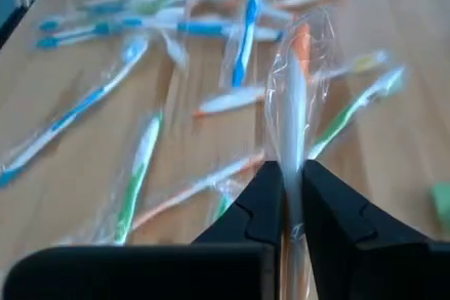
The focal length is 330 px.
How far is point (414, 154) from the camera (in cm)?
26.3
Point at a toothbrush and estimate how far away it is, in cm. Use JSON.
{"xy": [138, 44], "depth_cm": 35.3}
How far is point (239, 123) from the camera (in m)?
0.297
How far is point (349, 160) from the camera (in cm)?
26.5
